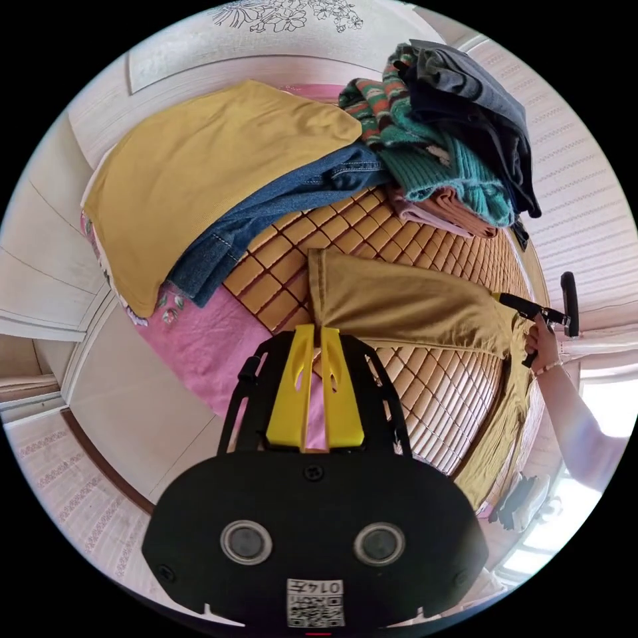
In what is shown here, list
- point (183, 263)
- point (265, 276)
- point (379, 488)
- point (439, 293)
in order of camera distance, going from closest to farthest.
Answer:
1. point (379, 488)
2. point (183, 263)
3. point (265, 276)
4. point (439, 293)

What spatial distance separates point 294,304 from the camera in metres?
0.190

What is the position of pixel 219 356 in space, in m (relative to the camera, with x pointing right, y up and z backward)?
(-0.102, -0.032, -0.169)

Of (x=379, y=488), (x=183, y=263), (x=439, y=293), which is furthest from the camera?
(x=439, y=293)

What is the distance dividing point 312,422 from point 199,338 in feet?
0.488

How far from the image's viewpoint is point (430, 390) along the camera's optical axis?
0.237 m

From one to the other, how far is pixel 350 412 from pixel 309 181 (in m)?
0.214

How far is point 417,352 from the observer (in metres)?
0.235

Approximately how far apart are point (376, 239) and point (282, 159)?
16.1 cm

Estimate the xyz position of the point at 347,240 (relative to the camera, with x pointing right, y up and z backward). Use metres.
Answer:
(0.033, 0.106, -0.219)

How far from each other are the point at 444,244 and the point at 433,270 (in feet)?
0.315

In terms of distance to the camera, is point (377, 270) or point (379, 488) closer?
point (379, 488)

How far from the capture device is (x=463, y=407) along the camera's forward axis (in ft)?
0.863

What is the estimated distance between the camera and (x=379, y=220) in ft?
0.791

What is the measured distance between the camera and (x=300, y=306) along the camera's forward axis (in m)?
0.192

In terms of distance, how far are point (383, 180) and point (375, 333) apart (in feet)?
0.699

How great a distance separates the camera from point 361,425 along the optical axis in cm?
6.5

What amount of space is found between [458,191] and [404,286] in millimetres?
161

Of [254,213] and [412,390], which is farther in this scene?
[412,390]

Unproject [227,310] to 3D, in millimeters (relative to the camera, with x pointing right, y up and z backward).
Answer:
(-94, 15, -172)

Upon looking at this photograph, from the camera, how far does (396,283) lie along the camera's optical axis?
228mm

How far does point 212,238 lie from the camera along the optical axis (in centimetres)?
13.2

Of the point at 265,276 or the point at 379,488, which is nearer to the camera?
the point at 379,488
